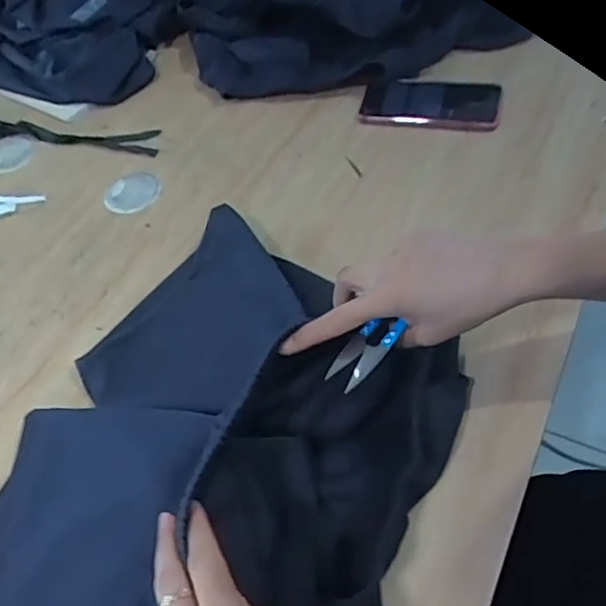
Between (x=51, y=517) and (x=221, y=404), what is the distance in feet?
0.511

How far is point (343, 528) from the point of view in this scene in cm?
44.2

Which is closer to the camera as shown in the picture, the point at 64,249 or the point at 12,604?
the point at 12,604

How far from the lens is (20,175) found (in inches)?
29.76

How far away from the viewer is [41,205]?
28.78 inches

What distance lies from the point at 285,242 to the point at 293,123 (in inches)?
8.23

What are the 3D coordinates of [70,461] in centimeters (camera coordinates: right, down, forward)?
(-18.8, 12.9, 50.7)

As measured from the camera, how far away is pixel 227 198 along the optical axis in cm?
69.6

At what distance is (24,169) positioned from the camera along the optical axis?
0.764 m

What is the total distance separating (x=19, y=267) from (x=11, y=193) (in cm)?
12.0

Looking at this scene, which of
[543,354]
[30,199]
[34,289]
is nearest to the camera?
[543,354]

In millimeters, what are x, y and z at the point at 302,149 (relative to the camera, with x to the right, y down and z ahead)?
(-1, -181, 735)

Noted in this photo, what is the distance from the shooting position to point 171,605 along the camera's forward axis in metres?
0.306

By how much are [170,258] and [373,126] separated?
287mm

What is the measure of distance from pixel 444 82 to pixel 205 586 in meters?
0.656

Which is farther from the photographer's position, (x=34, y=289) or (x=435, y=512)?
(x=34, y=289)

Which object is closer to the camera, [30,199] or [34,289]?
[34,289]

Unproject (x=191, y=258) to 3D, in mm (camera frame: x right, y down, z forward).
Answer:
(-112, -45, 628)

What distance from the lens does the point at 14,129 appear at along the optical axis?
819 millimetres

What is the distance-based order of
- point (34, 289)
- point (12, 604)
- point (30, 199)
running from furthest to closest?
point (30, 199)
point (34, 289)
point (12, 604)

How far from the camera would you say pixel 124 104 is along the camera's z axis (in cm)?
81.5

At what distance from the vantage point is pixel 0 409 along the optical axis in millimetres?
562

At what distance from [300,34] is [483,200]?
328mm
